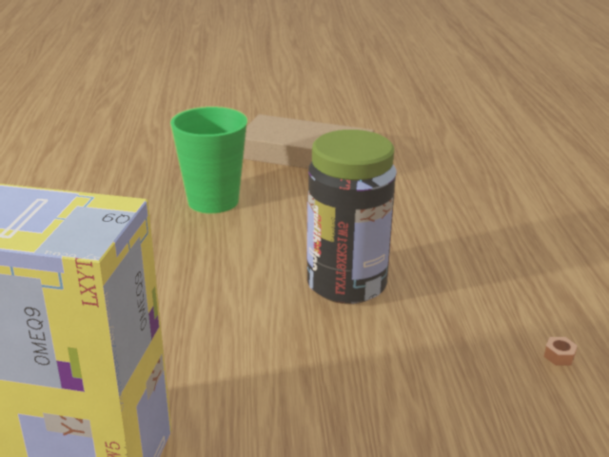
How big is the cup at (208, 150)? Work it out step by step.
Physical size ≈ 10.1 cm
Edges: (208, 107), (208, 213)
Size in pixels = 213 - 107 = 106 px
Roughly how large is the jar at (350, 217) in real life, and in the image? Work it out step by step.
Physical size ≈ 13.2 cm
Edges: (349, 304), (353, 130)
Size in pixels = √((353 - 349)² + (304 - 130)²) = 174 px
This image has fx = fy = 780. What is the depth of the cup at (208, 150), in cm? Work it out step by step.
Depth = focal length × physical size / size in pixels = 780 × 10.1 / 106 = 74.3 cm
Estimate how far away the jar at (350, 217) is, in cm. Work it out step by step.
Depth = focal length × physical size / size in pixels = 780 × 13.2 / 174 = 59.2 cm
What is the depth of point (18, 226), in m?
0.38
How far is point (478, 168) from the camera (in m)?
0.81
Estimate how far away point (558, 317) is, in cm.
59.1
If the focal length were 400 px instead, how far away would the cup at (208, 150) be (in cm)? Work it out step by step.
Depth = focal length × physical size / size in pixels = 400 × 10.1 / 106 = 38.1 cm
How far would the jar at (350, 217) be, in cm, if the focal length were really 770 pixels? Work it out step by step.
Depth = focal length × physical size / size in pixels = 770 × 13.2 / 174 = 58.4 cm
